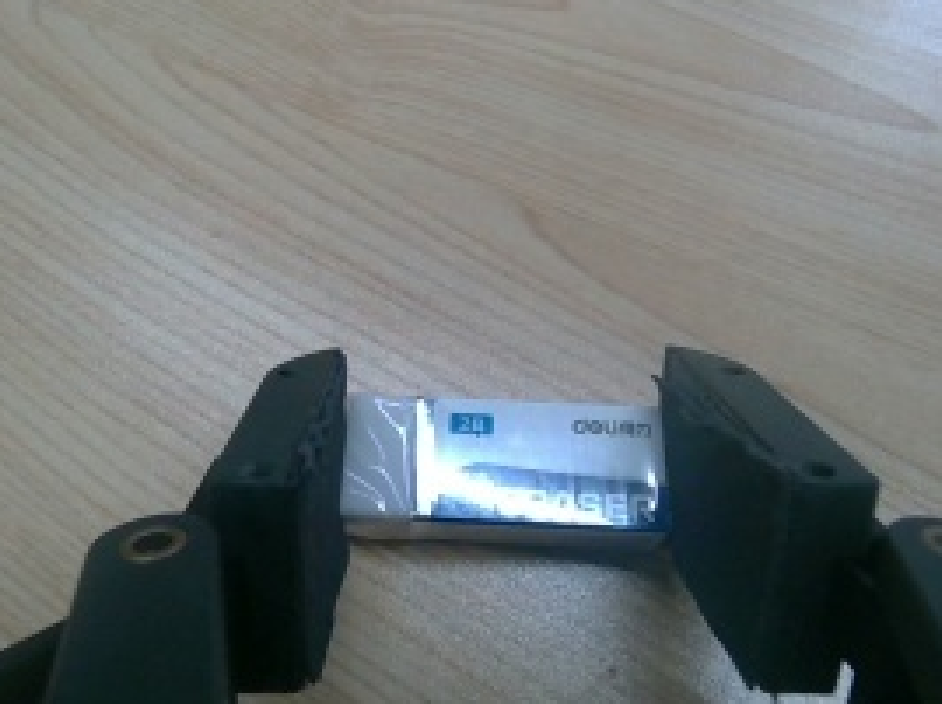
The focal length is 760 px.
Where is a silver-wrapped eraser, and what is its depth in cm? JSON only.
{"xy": [509, 471], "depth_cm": 8.9}
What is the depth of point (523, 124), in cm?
14.0
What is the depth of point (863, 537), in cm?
6.6
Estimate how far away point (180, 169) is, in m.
0.14
